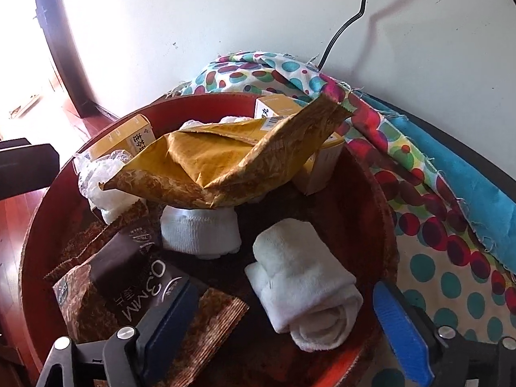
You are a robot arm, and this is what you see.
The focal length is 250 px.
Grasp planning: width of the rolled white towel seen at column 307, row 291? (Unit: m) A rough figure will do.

0.05 m.

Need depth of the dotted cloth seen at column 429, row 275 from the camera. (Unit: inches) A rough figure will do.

7 in.

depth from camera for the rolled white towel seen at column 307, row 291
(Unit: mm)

118 mm.

